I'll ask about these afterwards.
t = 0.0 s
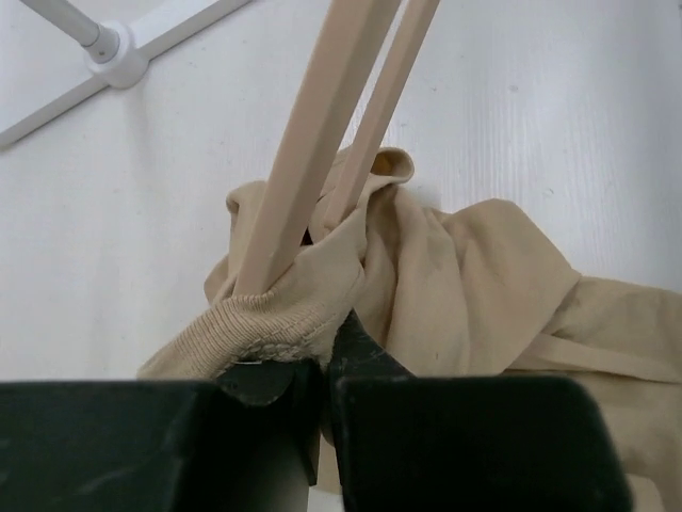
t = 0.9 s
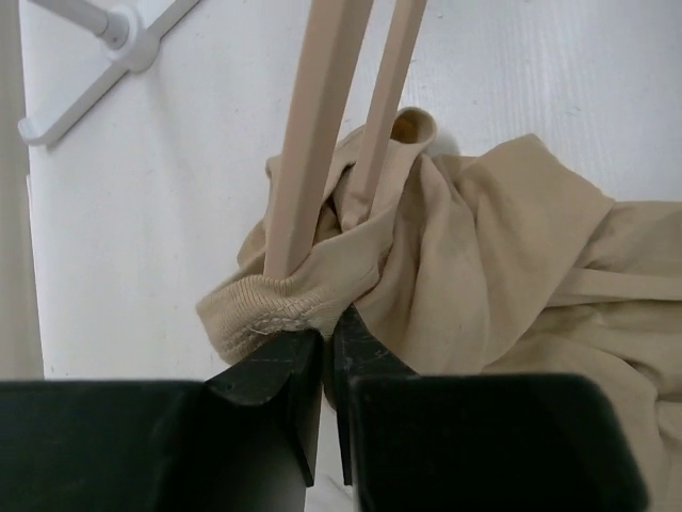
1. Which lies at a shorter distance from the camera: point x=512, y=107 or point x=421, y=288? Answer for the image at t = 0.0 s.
Point x=421, y=288
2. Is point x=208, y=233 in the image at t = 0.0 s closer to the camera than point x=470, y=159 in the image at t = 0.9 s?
No
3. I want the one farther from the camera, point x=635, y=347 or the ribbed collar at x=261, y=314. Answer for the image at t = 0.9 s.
Point x=635, y=347
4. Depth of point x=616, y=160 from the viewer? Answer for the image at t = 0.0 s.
Approximately 292mm
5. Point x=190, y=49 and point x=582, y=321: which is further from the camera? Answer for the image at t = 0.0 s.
Point x=190, y=49
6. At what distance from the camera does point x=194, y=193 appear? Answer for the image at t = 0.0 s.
Approximately 385mm
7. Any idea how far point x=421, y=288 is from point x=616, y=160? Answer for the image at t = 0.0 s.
Approximately 195mm
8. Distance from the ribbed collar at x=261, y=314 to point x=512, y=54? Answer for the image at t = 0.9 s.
Approximately 276mm
